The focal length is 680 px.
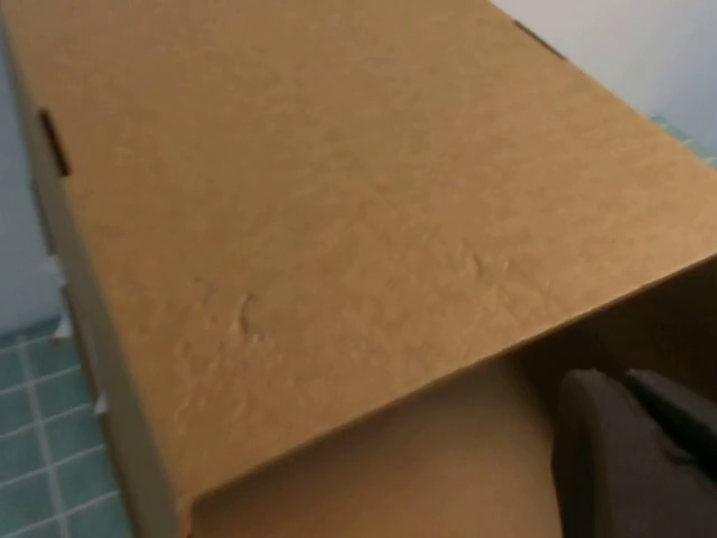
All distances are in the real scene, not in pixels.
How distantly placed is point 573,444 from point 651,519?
35 millimetres

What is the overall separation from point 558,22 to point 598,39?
0.238ft

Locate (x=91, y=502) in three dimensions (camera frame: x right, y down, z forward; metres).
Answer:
(-0.174, 0.150, 0.458)

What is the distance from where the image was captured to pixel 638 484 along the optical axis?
0.258 ft

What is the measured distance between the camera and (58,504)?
0.454 m

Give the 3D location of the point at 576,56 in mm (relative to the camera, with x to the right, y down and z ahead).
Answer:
(239, -236, 728)

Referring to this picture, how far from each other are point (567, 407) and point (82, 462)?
0.441 meters

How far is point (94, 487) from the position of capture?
46.6 centimetres

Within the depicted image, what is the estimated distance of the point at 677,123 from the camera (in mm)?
916

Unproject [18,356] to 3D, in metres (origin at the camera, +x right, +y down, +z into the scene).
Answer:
(-0.258, 0.061, 0.530)

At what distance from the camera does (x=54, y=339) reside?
1.792 feet

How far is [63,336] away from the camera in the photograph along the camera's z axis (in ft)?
1.802

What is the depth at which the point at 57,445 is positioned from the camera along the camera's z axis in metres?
0.483

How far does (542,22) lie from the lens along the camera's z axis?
0.671 meters

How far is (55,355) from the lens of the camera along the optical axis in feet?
1.754

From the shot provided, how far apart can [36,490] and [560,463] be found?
0.438 metres

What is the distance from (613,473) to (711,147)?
3.472 feet
